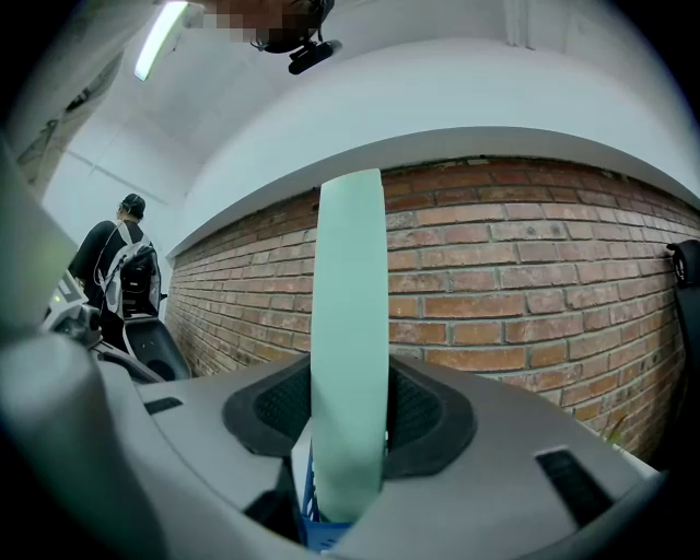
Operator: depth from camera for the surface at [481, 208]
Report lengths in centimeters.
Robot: Estimated at 33.9cm.
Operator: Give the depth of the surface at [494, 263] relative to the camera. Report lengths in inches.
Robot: It's about 12.0in away.
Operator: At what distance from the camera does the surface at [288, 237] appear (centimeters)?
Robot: It's roughly 59.3cm from the lens.
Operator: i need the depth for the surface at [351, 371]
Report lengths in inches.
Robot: 3.3in or so.
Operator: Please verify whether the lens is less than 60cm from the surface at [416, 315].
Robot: Yes.
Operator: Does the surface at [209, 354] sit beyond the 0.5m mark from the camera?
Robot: Yes.
